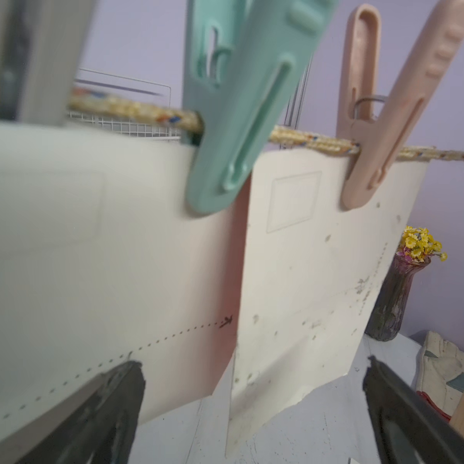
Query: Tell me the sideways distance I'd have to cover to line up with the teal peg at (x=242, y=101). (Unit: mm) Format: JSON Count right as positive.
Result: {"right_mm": -3}
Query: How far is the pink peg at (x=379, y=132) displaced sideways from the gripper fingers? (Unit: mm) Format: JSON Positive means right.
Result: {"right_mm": 37}
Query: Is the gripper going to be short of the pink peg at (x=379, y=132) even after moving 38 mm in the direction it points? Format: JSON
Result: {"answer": false}
